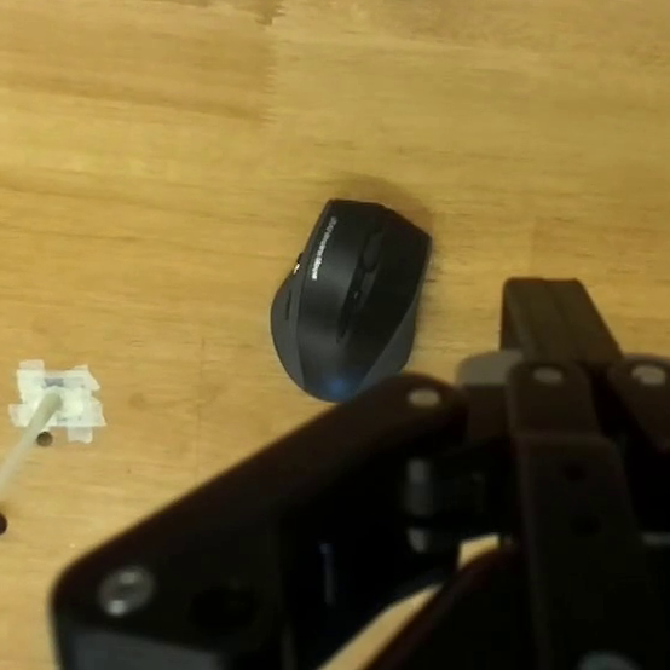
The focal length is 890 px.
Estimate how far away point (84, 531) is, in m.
0.481
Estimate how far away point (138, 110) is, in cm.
41.8
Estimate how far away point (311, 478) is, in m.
0.102
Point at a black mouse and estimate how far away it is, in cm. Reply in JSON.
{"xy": [345, 302], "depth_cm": 40.6}
